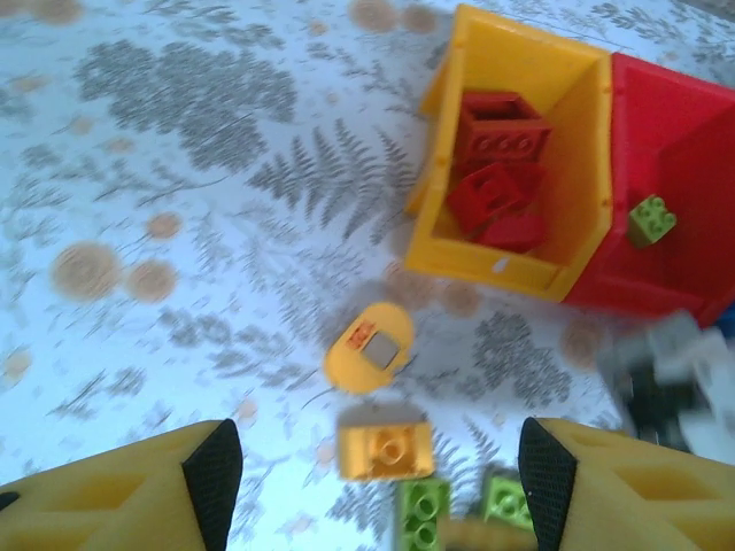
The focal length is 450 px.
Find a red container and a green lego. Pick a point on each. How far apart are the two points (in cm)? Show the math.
Red container: pixel (672, 152), depth ≈ 38.8 cm
Green lego: pixel (649, 220), depth ≈ 36.1 cm
Gap across the image ≈ 7.4 cm
Depth gap = 38.8 - 36.1 = 2.7 cm
Straight-line distance = √(gap across the image² + depth gap²) = √(7.4² + 2.7²) = 7.9 cm
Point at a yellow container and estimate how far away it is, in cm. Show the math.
Position in the image: (563, 75)
Opposite edges: (489, 284), (545, 32)
Size in pixels = √((545 - 489)² + (284 - 32)²) = 258 px
True size ≈ 18.2 cm
Depth = focal length · true size / size in pixels = 450 · 18.2 / 258 = 31.7 cm
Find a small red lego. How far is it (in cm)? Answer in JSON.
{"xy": [501, 129], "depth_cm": 31.0}
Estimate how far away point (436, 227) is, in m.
0.342
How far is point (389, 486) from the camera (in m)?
0.294
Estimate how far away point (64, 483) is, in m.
0.065
